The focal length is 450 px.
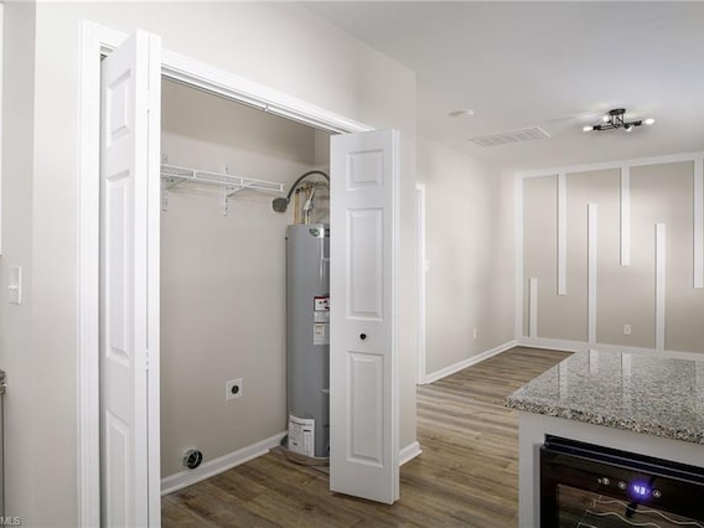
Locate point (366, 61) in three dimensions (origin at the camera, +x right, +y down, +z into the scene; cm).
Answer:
(9, -127, 281)

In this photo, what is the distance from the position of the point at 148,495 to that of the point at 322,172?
8.74 feet

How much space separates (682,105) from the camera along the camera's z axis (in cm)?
378

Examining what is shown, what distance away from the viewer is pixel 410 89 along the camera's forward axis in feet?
10.4

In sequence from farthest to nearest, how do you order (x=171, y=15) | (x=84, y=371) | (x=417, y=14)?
1. (x=417, y=14)
2. (x=171, y=15)
3. (x=84, y=371)

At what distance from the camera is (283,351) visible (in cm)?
340

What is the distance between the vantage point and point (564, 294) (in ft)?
21.3

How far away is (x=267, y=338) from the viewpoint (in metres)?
3.28

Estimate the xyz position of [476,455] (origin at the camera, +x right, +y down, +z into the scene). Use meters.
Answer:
(0.88, 1.34, 3.13)

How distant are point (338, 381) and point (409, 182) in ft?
4.71

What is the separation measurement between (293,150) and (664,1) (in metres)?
2.45

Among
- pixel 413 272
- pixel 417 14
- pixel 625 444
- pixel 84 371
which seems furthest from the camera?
pixel 413 272

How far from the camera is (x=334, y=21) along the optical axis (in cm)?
252

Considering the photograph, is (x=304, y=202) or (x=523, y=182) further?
(x=523, y=182)

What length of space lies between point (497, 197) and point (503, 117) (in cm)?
250

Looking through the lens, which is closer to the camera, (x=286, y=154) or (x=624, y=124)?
(x=286, y=154)

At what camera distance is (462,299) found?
5.62 metres

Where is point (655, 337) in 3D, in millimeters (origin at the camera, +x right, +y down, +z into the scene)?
(3983, 968, 5789)

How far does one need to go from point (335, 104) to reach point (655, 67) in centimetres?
226

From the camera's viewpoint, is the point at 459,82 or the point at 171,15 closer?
the point at 171,15

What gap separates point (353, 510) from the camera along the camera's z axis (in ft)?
8.01

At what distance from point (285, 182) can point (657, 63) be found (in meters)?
2.70

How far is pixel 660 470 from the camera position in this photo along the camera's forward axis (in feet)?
3.79
